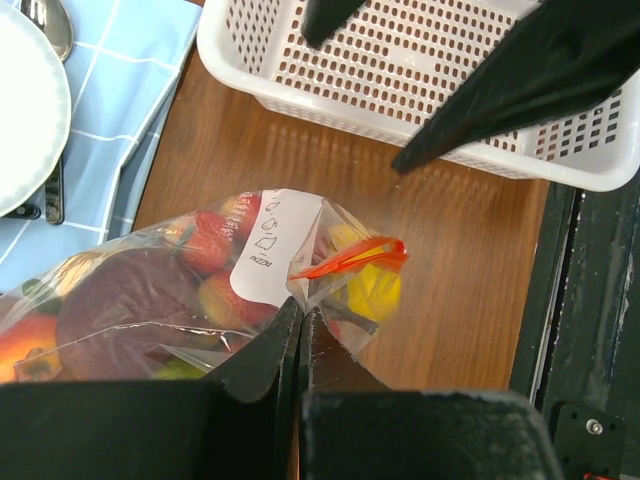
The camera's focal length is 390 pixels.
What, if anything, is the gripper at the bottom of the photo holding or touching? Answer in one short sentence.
It is gripping the clear plastic bag near its red-orange strip.

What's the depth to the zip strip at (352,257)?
Looking through the camera, the zip strip at (352,257) is about 0.156 m away.

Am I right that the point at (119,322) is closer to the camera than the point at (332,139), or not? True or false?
True

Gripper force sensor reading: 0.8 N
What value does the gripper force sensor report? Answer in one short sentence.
The gripper force sensor reports 0.8 N.

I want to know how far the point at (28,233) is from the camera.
The distance between the lens and the point at (28,233) is 0.329 m.

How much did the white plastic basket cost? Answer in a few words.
Can't tell from the photo.

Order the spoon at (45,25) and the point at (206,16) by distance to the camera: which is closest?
Between the spoon at (45,25) and the point at (206,16), the one that comes first in depth is the point at (206,16).

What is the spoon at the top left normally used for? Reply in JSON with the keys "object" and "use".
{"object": "spoon", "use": "eating or stirring food"}

